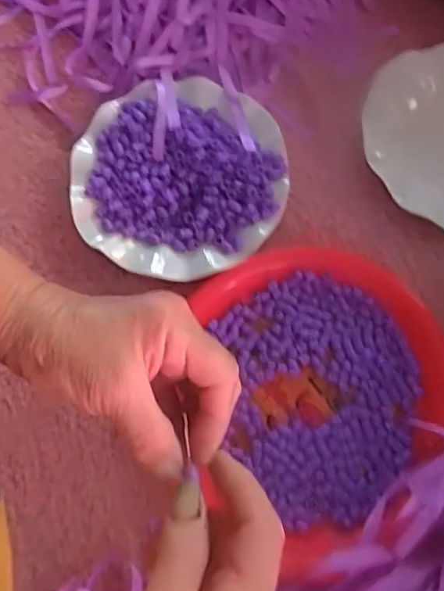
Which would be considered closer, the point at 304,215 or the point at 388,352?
the point at 388,352

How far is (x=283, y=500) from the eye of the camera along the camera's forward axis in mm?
428

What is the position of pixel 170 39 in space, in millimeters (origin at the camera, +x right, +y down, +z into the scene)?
(-50, -244, 507)

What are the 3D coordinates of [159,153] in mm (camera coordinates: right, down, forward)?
(-54, -123, 472)

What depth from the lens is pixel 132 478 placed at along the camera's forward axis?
454mm

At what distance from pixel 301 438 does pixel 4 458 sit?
0.23 m

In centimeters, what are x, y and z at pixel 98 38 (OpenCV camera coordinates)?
(-12.1, -25.0, 52.1)

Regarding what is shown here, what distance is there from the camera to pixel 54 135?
20.08 inches

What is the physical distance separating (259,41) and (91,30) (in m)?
0.17

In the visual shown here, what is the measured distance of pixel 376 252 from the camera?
48.4cm

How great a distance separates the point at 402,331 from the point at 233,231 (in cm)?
16.1

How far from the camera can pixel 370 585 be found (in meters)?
0.40

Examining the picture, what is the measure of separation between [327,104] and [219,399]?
1.130ft

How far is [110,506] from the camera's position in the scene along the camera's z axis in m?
0.45

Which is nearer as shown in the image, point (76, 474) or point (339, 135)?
point (76, 474)

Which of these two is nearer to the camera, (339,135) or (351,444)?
(351,444)

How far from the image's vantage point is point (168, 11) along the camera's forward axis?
0.51 meters

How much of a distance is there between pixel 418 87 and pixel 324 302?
23.7 centimetres

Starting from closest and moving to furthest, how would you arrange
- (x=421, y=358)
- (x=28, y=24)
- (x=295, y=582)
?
(x=295, y=582) < (x=421, y=358) < (x=28, y=24)

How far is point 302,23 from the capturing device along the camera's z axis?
523mm

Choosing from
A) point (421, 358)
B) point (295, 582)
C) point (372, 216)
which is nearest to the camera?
point (295, 582)

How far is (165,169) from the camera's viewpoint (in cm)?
47.1

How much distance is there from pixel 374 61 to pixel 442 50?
0.07 meters
